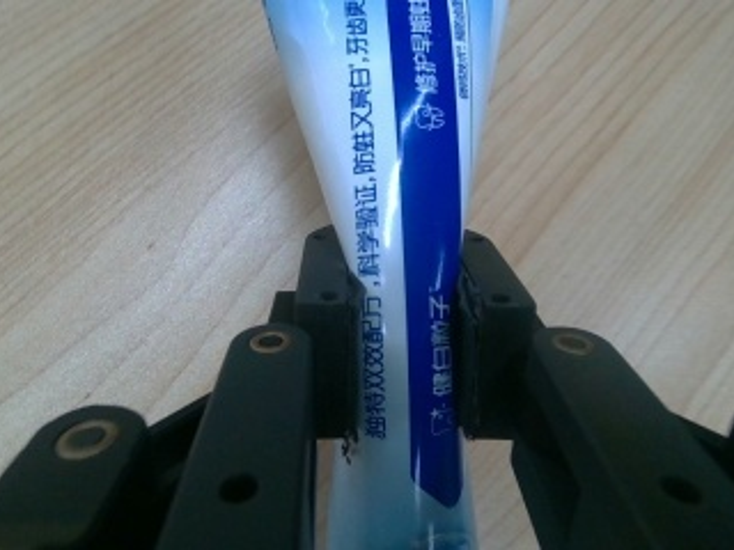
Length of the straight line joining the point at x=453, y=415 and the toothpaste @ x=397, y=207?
Roughly 0.04 m in a straight line.
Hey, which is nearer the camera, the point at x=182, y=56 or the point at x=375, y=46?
The closer one is the point at x=375, y=46.
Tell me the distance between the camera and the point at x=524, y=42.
The point at x=524, y=42 sits about 0.15 m away.
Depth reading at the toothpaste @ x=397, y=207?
It's about 0.09 m away.
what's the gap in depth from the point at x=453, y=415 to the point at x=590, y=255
By about 0.06 m.
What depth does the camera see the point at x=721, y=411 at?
Looks like 0.15 m.
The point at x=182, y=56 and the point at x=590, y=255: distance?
Around 0.13 m.
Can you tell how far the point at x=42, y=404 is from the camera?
Somewhere near 0.12 m.
